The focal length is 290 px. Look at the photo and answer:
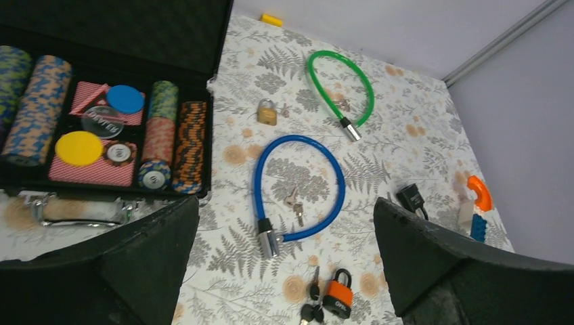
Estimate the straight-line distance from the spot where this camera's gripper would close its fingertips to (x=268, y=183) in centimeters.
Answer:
36.0

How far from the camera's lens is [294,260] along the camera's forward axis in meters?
0.47

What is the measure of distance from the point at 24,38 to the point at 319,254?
0.53 m

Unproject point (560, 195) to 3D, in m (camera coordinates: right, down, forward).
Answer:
(0.655, 0.072, 0.693)

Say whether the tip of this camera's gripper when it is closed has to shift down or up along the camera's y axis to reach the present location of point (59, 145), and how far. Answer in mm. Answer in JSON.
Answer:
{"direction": "up", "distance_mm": 44}

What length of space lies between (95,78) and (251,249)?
347 millimetres

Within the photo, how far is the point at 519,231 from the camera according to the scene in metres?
0.76

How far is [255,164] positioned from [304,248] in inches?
6.58

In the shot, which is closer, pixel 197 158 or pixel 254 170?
pixel 197 158

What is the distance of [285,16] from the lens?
27.44 inches

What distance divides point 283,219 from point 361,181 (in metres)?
0.20

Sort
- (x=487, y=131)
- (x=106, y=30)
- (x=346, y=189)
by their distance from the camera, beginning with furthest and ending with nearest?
(x=487, y=131)
(x=346, y=189)
(x=106, y=30)

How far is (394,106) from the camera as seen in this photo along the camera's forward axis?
30.50 inches

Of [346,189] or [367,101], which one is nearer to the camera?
[346,189]

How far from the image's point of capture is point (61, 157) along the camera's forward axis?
14.23 inches

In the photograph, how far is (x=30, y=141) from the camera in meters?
0.34

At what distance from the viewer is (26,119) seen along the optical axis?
0.35 metres

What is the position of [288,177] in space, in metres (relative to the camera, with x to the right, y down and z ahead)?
(-0.001, 0.022, 0.531)

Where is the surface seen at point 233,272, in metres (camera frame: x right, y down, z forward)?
(-0.079, 0.155, 0.420)

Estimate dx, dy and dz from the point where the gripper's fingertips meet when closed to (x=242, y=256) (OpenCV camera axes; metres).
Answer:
(-0.066, 0.117, 0.286)

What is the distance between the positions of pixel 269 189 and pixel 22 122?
340 mm

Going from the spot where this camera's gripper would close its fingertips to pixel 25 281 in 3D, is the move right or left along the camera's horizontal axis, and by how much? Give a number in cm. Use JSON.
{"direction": "left", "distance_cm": 4.5}

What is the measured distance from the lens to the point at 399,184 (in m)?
0.65

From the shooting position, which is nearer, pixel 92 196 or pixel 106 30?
pixel 92 196

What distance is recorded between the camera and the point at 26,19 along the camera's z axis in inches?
15.34

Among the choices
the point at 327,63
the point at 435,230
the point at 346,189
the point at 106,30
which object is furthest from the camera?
the point at 327,63

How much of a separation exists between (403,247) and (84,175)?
1.312ft
